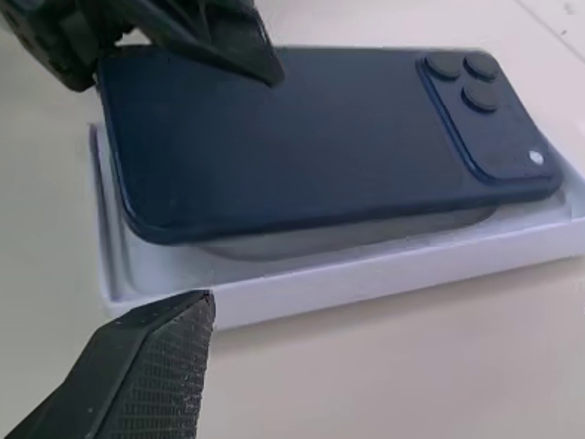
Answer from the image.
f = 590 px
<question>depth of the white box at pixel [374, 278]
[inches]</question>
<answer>It's 7.7 inches away.</answer>
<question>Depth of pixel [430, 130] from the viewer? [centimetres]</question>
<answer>It's roughly 21.4 centimetres from the lens.</answer>
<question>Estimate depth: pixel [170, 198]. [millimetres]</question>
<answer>Pixel [170, 198] sits about 165 millimetres away.</answer>
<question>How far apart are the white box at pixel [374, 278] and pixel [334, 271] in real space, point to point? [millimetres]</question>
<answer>Around 17 millimetres.</answer>
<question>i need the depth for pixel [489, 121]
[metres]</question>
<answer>Its depth is about 0.225 metres.</answer>
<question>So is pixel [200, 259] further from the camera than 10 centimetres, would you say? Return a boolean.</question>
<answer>true</answer>
